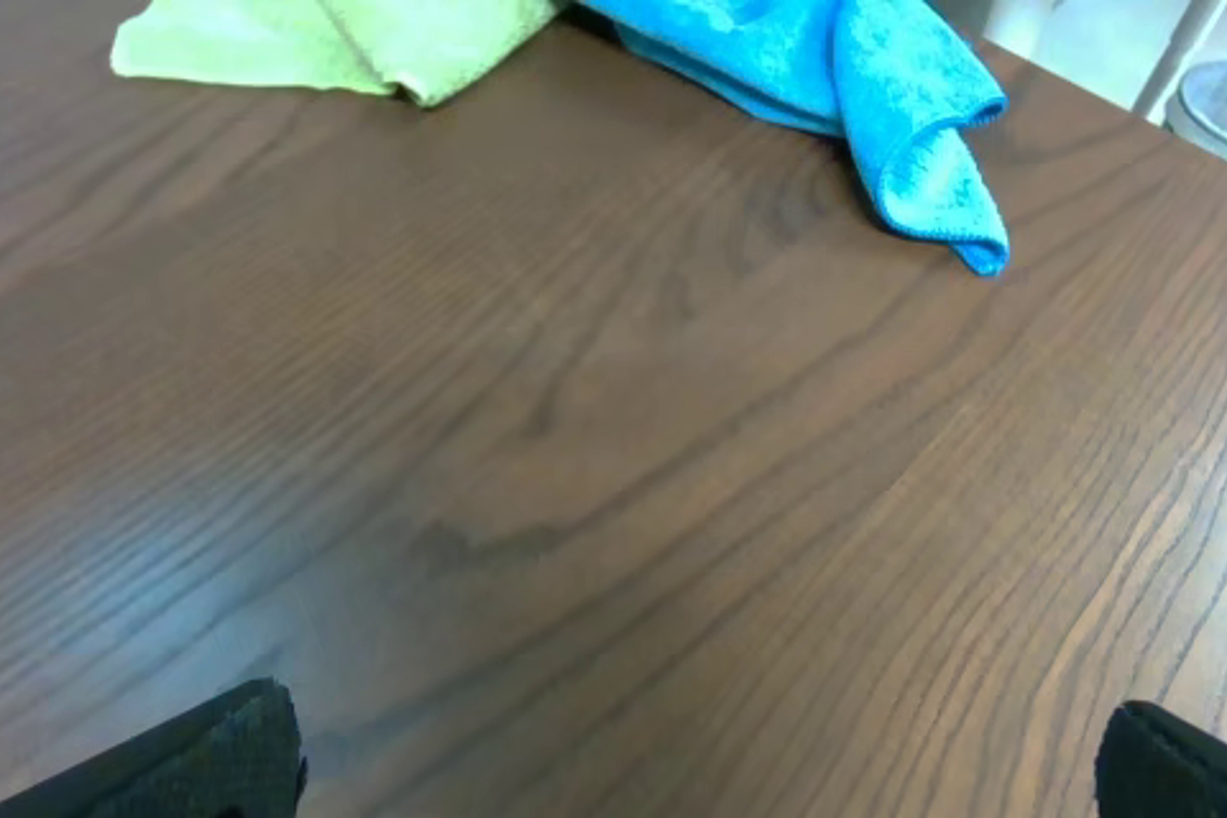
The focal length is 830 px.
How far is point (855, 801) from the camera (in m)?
0.221
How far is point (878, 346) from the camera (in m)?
0.314
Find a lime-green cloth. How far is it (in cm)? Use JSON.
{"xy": [371, 47], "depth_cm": 35.7}
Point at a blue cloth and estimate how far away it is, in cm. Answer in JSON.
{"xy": [860, 72], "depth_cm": 34.4}
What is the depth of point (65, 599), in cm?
23.1
